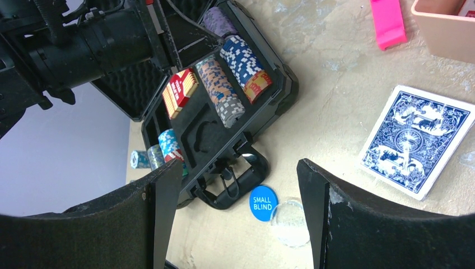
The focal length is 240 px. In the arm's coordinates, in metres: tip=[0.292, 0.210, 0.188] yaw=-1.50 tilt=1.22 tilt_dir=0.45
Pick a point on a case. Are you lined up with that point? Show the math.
Case: pixel (218, 145)
Spot straight below the gripper: (351, 170)
Error right in the image ≈ -0.165 m
Error up in the image ≈ 0.039 m
Image right, in the arm's axes = (cos(yaw), sin(yaw)) = (cos(-1.50), sin(-1.50)) = (0.071, -0.997)
Image up, in the arm's axes = (-sin(yaw), cos(yaw)) = (0.997, 0.071)
Move = error right × image right + error up × image up = -0.165 × (0.071, -0.997) + 0.039 × (0.997, 0.071) = (0.027, 0.167) m
Target = tip + move = (0.292, 0.210) + (0.027, 0.167) = (0.319, 0.377) m
Length of the move = √(0.027² + 0.167²) = 0.169 m
Lined up (within 0.02 m)? 0.169 ≥ 0.02, so no
